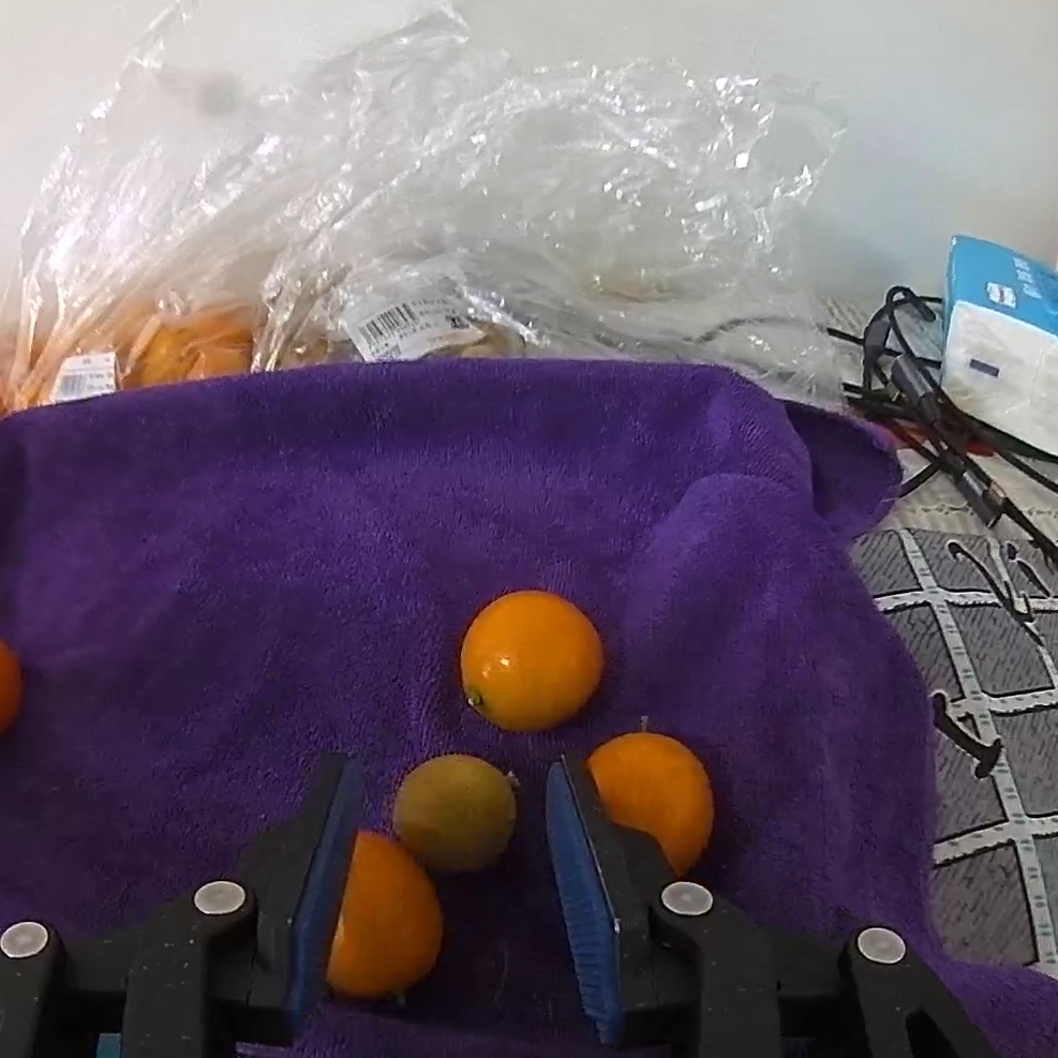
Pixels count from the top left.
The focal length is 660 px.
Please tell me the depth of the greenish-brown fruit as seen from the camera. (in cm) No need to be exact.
13 centimetres

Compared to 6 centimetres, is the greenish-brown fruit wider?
no

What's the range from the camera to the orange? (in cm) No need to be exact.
11 centimetres

